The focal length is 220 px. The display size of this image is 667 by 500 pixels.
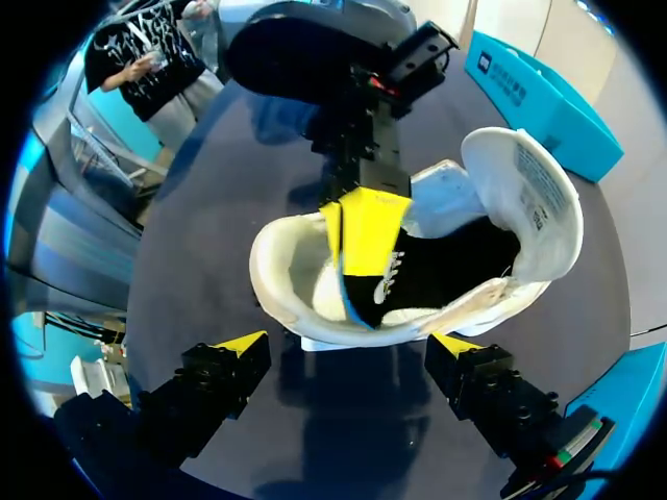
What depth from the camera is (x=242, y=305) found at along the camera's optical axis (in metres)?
0.199

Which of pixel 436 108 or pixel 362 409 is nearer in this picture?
pixel 362 409

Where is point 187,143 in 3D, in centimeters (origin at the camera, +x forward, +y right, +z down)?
(30.1, -31.6, -22.2)

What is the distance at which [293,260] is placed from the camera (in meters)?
0.106

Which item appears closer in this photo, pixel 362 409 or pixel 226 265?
pixel 362 409

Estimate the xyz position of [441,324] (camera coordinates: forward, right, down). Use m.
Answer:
(0.107, 0.050, 0.037)

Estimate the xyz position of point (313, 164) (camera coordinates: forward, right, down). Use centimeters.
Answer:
(25.1, -4.3, -11.4)

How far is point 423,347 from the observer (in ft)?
0.588

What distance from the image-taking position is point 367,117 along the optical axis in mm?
85

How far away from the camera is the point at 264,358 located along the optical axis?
3.86 inches

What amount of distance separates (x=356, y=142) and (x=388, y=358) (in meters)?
0.171

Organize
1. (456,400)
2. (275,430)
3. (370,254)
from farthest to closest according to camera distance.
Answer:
(275,430)
(370,254)
(456,400)

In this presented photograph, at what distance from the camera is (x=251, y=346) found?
0.085 meters

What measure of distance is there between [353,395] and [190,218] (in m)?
0.290

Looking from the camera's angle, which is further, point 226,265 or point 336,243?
point 226,265

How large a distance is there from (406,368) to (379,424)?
0.061m

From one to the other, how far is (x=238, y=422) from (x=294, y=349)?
11.2 centimetres

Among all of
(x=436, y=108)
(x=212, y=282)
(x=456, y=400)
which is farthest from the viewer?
(x=436, y=108)

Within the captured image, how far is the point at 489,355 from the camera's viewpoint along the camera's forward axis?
66 millimetres

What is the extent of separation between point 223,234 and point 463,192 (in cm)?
24.2

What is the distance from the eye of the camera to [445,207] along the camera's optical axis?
139mm

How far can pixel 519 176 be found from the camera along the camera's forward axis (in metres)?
0.075

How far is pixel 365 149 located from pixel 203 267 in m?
0.224
